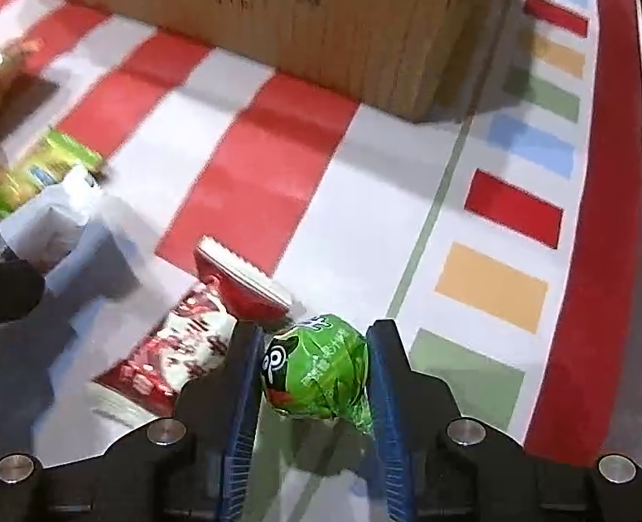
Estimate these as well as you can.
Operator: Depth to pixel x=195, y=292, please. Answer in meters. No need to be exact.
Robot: 0.15 meters.
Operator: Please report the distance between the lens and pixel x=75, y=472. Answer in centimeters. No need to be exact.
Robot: 7 centimeters.
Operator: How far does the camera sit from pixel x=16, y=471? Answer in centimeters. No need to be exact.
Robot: 7 centimeters.
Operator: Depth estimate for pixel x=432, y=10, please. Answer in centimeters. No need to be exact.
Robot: 15 centimeters.
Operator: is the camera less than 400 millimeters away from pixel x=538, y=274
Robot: Yes.
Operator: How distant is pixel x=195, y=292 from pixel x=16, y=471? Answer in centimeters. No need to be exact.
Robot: 9 centimeters.
